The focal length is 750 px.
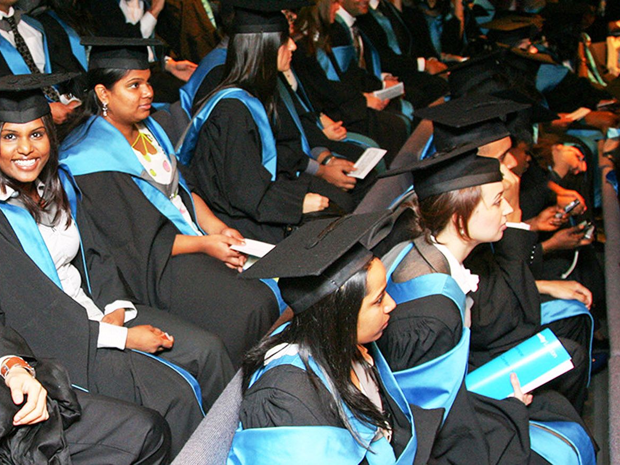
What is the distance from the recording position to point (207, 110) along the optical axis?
3347 mm

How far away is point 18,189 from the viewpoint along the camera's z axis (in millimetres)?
2336

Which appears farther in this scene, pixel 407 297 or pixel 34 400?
pixel 407 297

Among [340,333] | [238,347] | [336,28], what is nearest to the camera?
[340,333]

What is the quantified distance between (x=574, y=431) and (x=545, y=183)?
5.24ft

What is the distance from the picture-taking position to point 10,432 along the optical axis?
6.09 ft

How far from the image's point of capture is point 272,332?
80.8 inches

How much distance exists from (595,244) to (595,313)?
774 mm

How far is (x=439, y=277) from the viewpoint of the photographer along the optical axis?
7.33ft

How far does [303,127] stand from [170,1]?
192 cm

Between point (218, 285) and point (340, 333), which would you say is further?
point (218, 285)

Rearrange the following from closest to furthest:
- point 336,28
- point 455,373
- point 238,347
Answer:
point 455,373 < point 238,347 < point 336,28

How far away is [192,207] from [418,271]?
1249 millimetres

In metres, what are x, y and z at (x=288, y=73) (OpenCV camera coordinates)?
(-0.12, -0.89, 4.21)

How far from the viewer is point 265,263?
1776 millimetres

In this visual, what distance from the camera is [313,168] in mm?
3927

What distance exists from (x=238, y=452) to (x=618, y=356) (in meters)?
1.51

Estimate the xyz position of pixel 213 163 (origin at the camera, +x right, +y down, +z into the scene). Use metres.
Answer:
(-0.43, -0.31, 3.38)

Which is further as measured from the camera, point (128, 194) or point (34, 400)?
point (128, 194)

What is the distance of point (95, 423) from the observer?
202cm

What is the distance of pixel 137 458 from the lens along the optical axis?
2.01 meters

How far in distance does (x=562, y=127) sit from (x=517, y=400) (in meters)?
3.35

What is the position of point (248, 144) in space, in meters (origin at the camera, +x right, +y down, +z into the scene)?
(-0.27, -0.39, 3.34)
